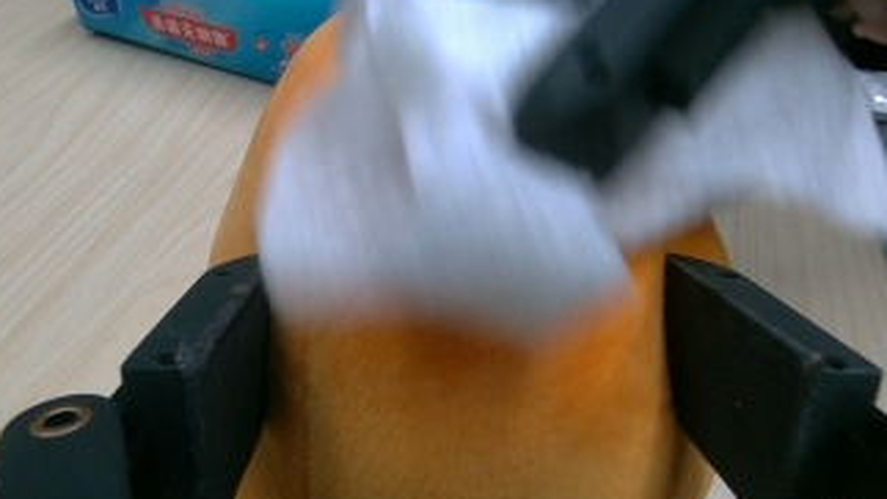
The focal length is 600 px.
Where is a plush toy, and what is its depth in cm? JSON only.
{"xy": [475, 459], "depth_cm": 7.6}
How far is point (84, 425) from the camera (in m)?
0.06
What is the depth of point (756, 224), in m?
0.23
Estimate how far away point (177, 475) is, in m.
0.07
